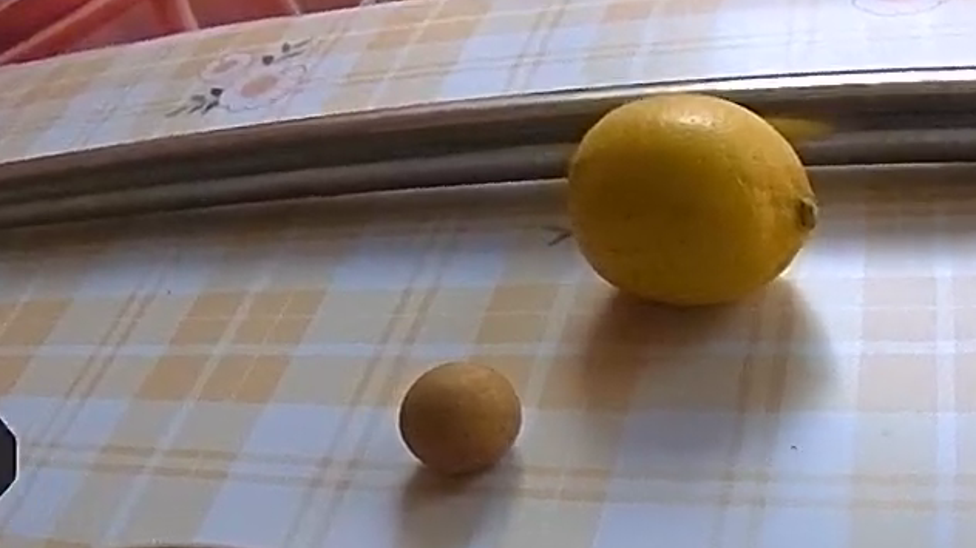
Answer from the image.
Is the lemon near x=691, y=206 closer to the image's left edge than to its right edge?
no
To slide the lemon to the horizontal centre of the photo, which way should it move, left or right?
left
